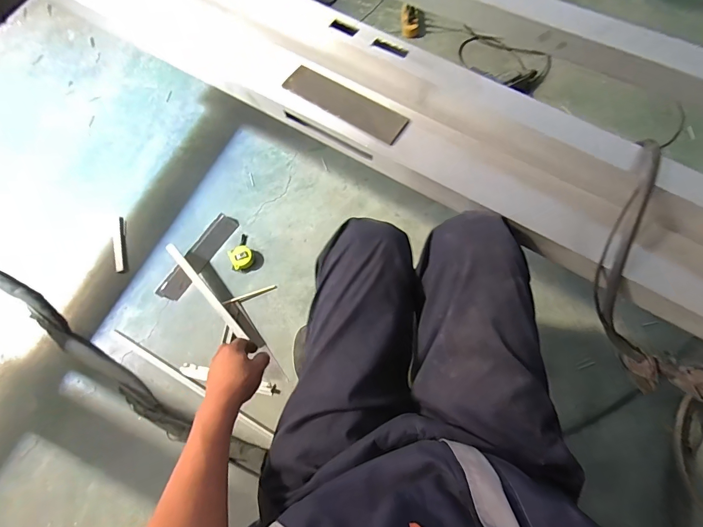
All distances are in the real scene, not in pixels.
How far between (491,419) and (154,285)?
0.934 m

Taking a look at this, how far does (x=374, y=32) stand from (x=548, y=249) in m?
0.430

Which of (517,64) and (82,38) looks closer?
(517,64)

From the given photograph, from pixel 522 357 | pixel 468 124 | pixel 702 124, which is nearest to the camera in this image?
pixel 522 357

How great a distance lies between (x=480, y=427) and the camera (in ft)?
1.381

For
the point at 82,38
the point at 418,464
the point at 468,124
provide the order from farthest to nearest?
the point at 82,38 → the point at 468,124 → the point at 418,464

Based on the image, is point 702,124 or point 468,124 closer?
point 468,124

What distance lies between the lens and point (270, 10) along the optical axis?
652 mm

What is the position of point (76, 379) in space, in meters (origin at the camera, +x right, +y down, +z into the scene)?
(-0.714, 0.302, 0.935)

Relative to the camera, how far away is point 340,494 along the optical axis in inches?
14.24

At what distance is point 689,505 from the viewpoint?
0.747 meters

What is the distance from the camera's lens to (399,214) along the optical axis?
1062 mm

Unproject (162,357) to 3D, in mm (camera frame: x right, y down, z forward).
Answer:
(-497, 247, 949)

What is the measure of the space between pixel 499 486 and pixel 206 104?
131.1 centimetres

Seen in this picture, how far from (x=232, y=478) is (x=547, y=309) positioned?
0.877m

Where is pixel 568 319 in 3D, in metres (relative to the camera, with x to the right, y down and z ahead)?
(0.567, 0.145, 0.941)

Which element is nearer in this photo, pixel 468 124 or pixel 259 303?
pixel 468 124

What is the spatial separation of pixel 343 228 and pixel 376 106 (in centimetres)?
20.5

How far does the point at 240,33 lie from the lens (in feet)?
2.252

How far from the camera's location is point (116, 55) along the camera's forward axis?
128.2cm

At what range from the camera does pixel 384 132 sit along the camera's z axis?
1.869 feet

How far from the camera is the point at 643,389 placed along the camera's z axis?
592 millimetres

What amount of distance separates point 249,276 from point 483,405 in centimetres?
74.8
